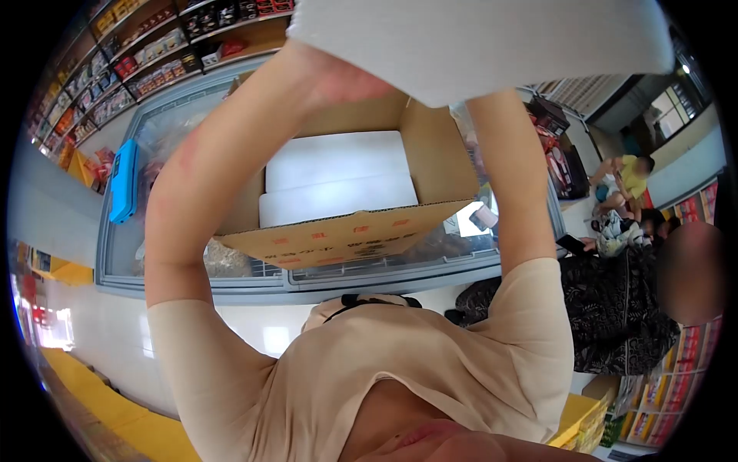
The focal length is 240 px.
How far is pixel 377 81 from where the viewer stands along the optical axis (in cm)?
41.6

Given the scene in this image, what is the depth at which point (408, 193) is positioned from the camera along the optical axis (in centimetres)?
43.5

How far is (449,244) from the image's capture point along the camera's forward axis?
78.8 centimetres

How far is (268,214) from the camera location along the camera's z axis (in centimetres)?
39.1

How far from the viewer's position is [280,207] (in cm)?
39.8

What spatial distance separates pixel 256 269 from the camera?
779 millimetres

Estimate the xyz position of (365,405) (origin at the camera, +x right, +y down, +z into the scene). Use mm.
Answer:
(-6, 163, 171)

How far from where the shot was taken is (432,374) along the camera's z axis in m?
0.189

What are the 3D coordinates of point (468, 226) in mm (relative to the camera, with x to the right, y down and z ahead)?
(335, -1, 777)

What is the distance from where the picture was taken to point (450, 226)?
0.785 m

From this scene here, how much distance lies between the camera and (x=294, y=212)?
39.3cm
